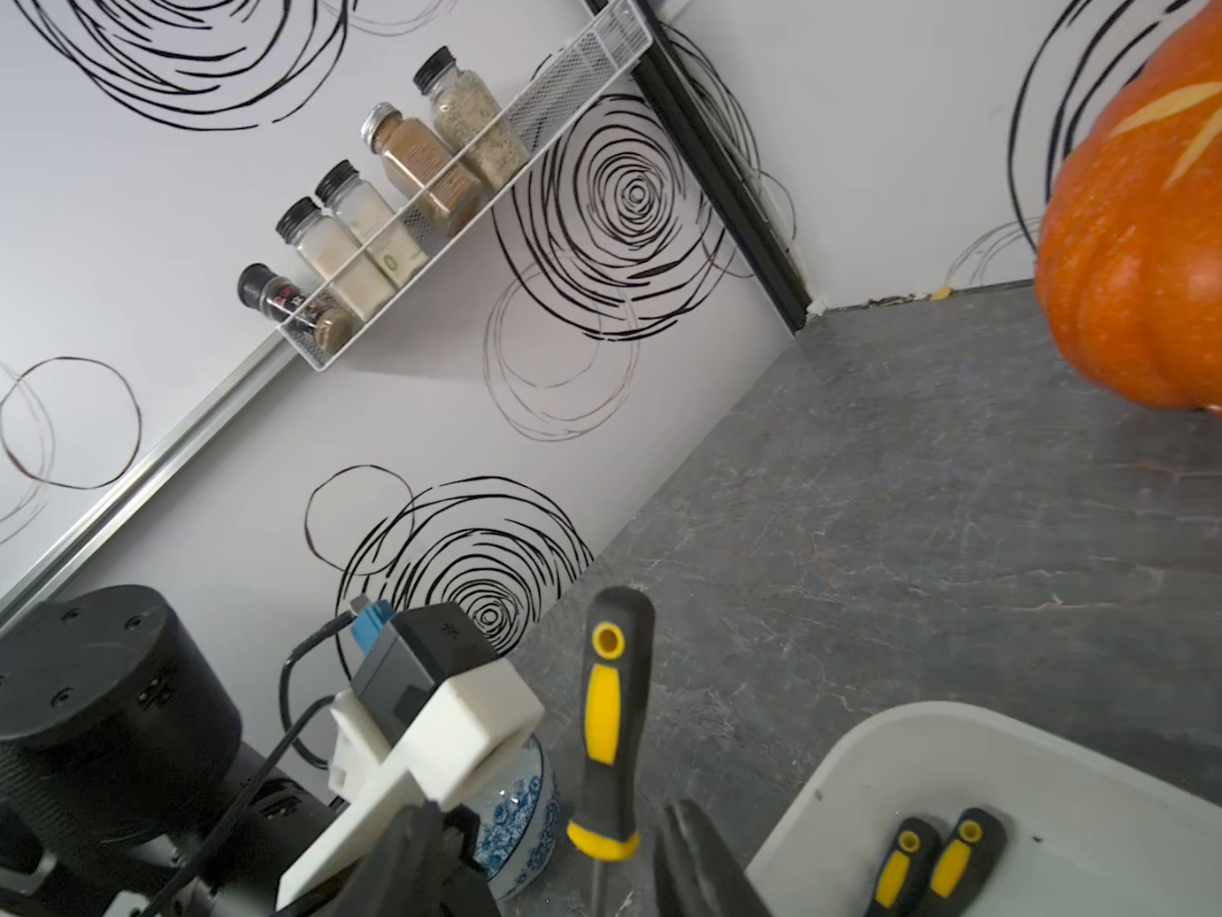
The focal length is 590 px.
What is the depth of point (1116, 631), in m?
0.283
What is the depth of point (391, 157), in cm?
54.5
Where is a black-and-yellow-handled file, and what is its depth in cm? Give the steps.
Pixel: (618, 616)
Edges: (601, 861), (621, 587)
Apparent size = √((621 - 601)² + (861 - 587)²) = 275 px
True size ≈ 6.3 cm
Depth = focal length · true size / apparent size = 590 · 6.3 / 275 = 13.5 cm
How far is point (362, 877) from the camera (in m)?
0.076
